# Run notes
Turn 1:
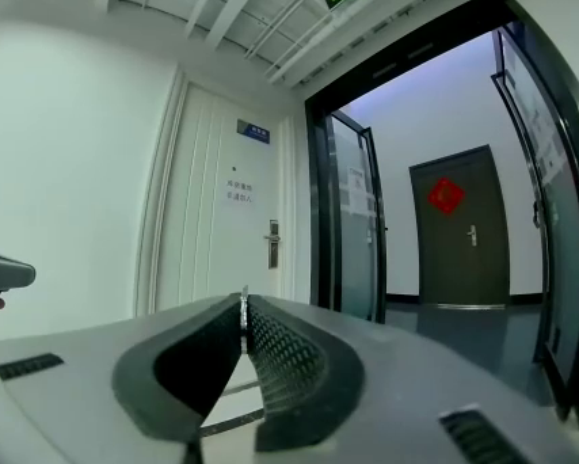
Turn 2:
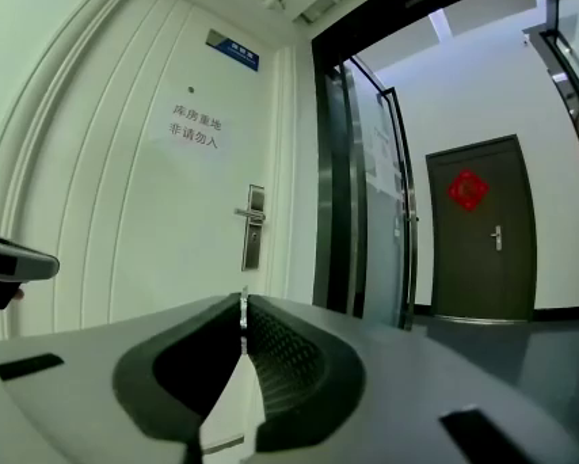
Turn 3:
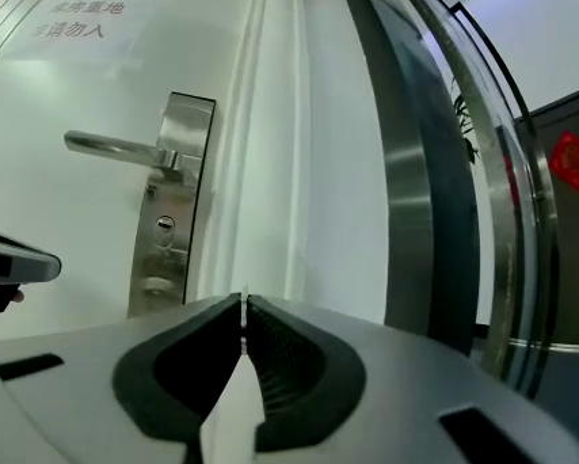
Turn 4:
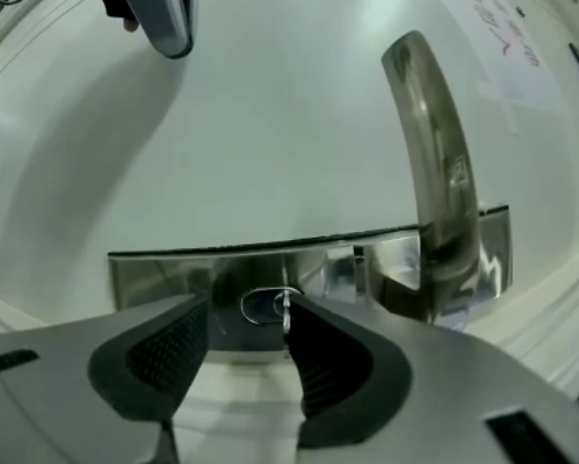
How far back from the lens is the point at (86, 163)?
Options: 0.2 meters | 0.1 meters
0.1 meters
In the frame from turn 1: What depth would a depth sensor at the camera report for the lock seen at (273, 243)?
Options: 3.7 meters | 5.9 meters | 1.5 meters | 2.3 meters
1.5 meters
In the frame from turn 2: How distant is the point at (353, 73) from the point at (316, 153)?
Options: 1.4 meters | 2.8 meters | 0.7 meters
0.7 meters
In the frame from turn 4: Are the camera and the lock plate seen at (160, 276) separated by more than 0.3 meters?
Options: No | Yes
No
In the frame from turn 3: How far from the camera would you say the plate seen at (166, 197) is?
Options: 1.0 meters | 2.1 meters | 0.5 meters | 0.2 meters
0.2 meters
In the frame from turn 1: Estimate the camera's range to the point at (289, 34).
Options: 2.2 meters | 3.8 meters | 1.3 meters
1.3 meters
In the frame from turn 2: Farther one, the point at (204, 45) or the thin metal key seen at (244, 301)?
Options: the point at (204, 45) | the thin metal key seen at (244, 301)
the point at (204, 45)
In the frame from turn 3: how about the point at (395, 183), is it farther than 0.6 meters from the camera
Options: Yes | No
No
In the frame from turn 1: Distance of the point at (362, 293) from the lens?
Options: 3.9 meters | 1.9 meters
1.9 meters
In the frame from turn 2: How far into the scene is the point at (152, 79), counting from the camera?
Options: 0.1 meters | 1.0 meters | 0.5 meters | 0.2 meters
0.5 meters
